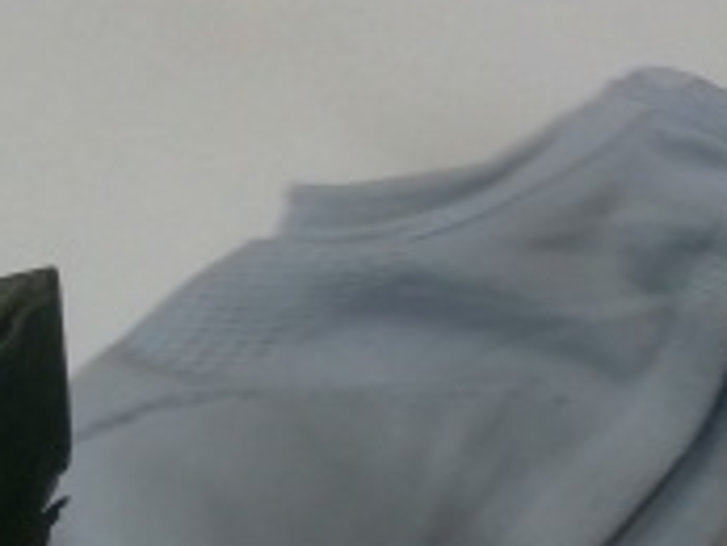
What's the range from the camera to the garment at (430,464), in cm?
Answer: Estimated at 18.3 centimetres.
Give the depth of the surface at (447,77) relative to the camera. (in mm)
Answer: I'd estimate 257 millimetres.
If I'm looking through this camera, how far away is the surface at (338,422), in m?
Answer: Around 0.190 metres.
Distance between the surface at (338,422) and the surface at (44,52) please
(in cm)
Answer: Approximately 17.0 centimetres.
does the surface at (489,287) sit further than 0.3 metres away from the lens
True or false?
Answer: False
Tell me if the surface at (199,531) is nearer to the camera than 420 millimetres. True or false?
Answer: True
